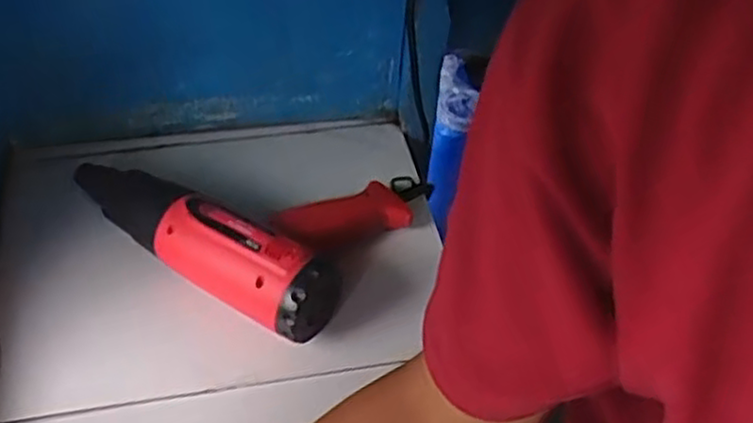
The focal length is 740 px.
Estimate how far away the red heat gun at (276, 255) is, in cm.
69.2
